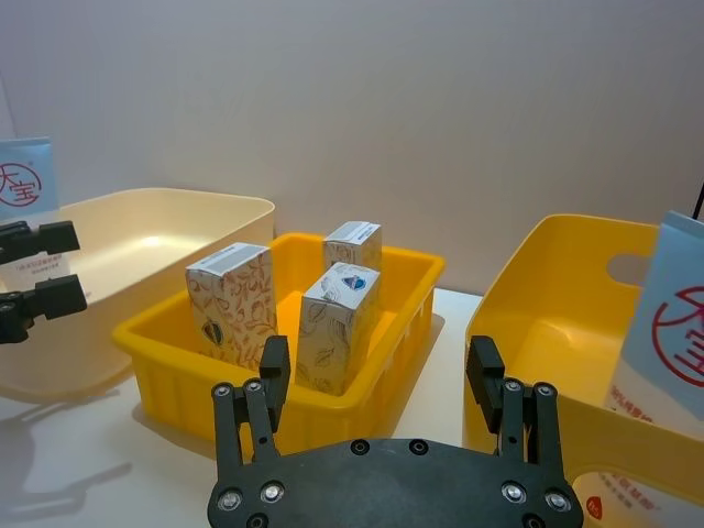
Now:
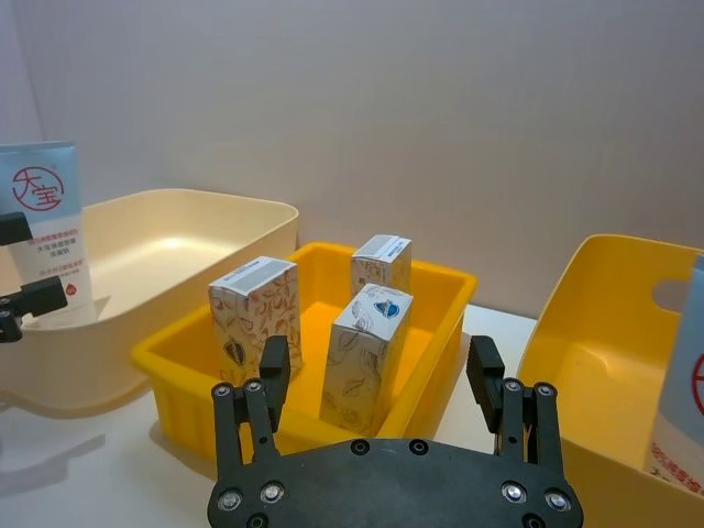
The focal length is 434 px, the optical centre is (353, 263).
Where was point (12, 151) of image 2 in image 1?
out of view
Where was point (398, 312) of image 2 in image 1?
[365, 286]
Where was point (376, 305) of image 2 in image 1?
[344, 279]
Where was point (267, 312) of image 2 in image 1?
[243, 294]
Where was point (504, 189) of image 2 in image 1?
[469, 176]
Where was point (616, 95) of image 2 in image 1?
[567, 83]
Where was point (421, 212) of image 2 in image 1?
[392, 201]
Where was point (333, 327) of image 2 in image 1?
[303, 299]
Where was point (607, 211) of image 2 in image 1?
[565, 193]
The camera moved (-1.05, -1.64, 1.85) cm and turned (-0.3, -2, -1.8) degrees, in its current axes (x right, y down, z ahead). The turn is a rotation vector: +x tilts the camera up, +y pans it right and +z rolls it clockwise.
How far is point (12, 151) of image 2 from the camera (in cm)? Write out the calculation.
Match in image 1: out of view, so can't triangulate
Estimated depth ≈ 35.1 cm
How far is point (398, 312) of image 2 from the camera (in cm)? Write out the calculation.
Match in image 1: (365, 286)
Lens distortion: small
Corrected for the turn = (365, 286) rotated by (0.3, 2, 1.8) degrees = (379, 284)
Shift in y = 284 - 312 = -28 px
Pixels from centre = 284 - 263 = 21 px
Depth = (focal length * move down - pixels from centre * move ahead) / shift = (434 * (-1.64) - 21 * 1.85) / (-28) = (-711.76 - 38.85) / (-28) = -750.61 / (-28) = 26.8 cm
